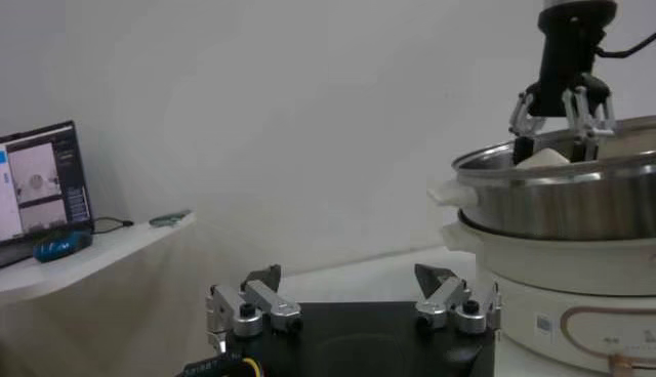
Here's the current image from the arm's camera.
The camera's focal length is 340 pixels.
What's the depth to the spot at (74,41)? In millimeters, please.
roughly 778 mm
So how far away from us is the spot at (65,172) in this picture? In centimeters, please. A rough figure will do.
roughly 74 cm
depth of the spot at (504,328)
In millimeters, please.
roughly 404 mm
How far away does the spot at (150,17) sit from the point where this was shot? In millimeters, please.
roughly 754 mm
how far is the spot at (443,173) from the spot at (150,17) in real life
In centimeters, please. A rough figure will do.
roughly 75 cm
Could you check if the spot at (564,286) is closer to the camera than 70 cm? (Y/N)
Y
